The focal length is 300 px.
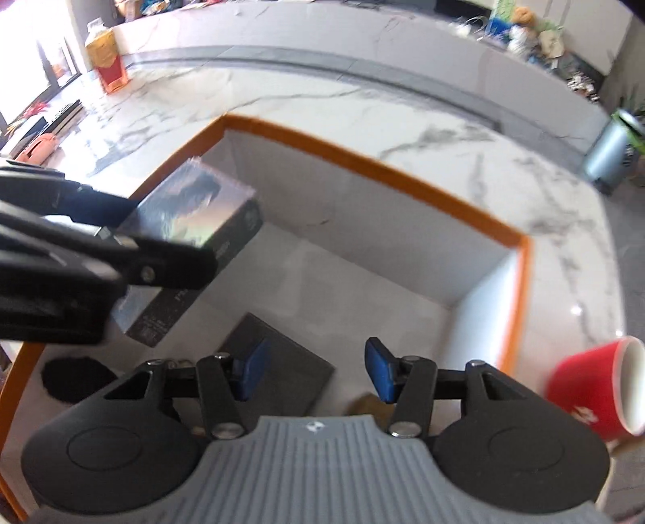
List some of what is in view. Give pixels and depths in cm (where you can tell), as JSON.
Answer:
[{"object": "orange drink carton", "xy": [107, 61], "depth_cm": 38.1}, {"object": "red cup", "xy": [593, 391]}]

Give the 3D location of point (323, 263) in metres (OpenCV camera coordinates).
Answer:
(0.004, -0.007, 0.255)

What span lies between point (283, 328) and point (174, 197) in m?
0.132

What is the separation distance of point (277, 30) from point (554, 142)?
1623mm

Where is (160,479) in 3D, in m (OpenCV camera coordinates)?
(-0.027, 0.036, 0.038)

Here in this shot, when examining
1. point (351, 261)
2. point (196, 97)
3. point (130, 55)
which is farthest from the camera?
point (130, 55)

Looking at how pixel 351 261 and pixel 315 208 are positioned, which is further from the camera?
pixel 351 261

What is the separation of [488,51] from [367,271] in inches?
58.66

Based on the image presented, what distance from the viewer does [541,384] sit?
20.7cm

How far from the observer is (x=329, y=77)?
1.198 meters

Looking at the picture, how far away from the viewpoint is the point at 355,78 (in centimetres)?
120.3

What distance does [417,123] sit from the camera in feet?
1.220

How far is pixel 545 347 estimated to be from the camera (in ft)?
0.734

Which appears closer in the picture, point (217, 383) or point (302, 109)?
point (217, 383)

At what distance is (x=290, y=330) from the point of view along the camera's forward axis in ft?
0.752

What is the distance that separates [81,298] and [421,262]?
0.654ft

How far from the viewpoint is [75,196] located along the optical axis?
0.106m

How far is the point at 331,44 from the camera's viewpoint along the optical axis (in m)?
1.285
